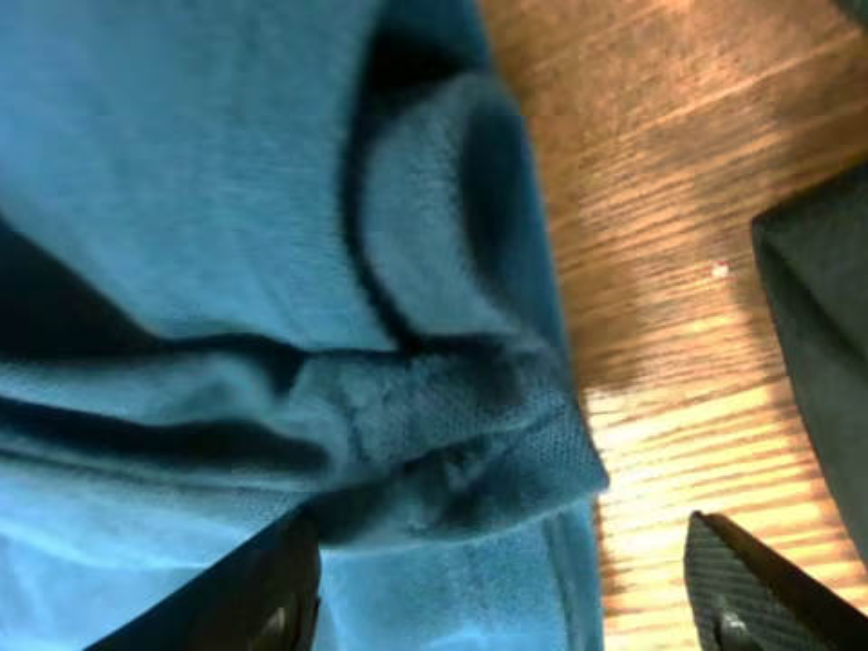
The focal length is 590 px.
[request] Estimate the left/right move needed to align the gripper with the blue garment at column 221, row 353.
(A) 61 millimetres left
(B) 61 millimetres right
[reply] A
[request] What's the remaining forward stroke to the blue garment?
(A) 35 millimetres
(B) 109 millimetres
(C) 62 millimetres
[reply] A
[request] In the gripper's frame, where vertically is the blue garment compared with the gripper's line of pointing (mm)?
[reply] 15 millimetres up.
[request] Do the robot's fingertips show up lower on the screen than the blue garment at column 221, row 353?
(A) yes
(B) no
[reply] A
